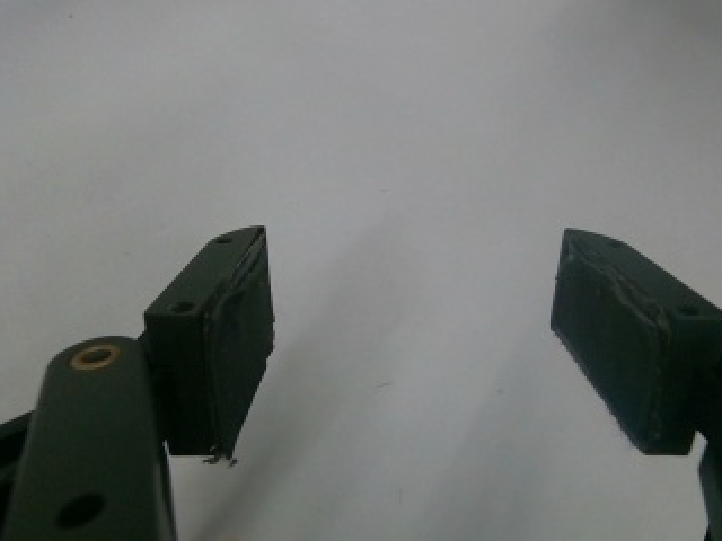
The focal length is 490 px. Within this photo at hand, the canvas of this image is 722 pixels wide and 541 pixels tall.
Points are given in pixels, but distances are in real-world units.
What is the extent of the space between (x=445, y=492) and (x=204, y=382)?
9.1 centimetres

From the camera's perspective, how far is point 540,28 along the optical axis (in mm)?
227

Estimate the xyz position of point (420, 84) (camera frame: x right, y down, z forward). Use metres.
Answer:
(0.025, -0.076, 0.198)

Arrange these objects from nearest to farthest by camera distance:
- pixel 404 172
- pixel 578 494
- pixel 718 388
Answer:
1. pixel 718 388
2. pixel 578 494
3. pixel 404 172

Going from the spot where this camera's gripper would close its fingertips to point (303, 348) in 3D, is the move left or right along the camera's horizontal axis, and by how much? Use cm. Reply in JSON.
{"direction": "left", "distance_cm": 2.7}

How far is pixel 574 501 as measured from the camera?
143mm

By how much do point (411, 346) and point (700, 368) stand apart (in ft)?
0.299

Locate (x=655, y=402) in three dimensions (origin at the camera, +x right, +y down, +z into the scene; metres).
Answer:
(0.045, 0.020, 0.072)

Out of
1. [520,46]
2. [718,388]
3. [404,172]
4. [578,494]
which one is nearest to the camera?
[718,388]

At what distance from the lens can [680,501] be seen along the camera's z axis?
0.149 m

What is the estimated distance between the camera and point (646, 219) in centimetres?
19.3

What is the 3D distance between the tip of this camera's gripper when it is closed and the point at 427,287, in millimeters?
57

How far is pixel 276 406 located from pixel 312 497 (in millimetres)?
26

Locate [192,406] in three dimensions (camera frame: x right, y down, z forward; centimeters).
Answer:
(-2.6, 2.1, 7.7)

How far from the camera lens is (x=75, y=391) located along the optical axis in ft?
0.222

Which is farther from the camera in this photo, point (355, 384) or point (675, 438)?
point (355, 384)

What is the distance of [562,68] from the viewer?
0.718 ft

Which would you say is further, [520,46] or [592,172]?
[520,46]

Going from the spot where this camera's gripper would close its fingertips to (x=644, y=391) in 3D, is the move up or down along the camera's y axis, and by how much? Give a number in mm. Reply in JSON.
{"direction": "down", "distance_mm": 23}

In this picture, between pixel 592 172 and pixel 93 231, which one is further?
pixel 592 172

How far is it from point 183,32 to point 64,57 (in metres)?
0.041

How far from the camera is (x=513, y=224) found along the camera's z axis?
17.9 centimetres

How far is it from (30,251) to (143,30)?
93mm

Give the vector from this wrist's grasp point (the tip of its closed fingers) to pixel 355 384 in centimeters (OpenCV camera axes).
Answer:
(-1.1, 3.8, 3.8)

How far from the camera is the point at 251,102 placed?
0.179m

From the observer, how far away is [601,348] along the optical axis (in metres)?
0.086

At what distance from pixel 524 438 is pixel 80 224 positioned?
149 mm
